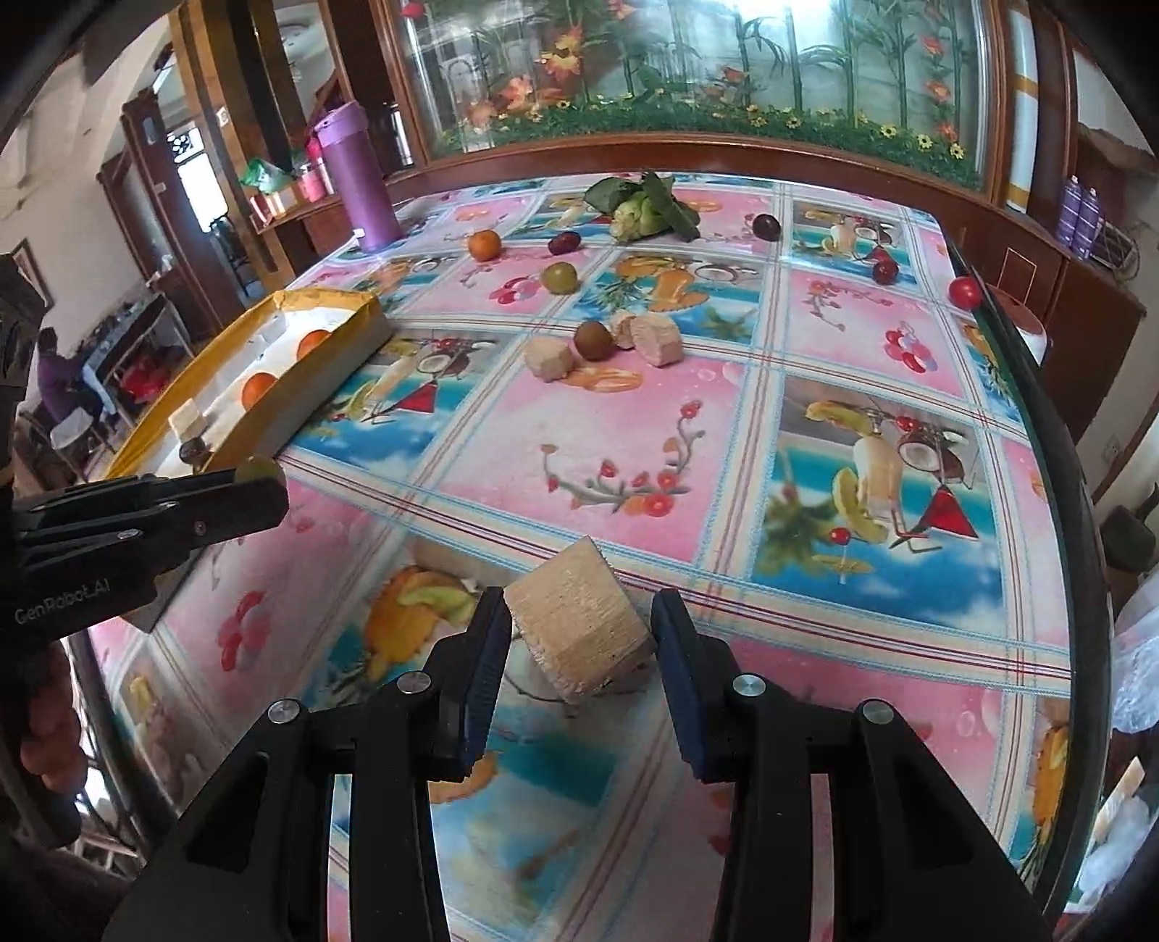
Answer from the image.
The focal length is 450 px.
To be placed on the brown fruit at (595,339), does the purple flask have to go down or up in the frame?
down
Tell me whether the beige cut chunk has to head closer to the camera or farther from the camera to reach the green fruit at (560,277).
farther
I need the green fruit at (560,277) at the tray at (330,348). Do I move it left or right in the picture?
left
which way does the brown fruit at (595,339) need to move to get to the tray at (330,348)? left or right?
left
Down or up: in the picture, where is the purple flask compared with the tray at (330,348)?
up
